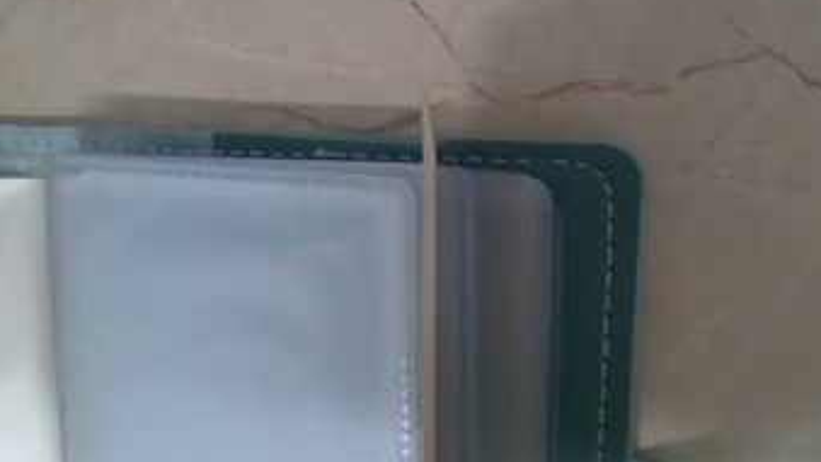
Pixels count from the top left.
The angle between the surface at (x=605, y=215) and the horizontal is 4 degrees.
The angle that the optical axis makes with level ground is 69 degrees.
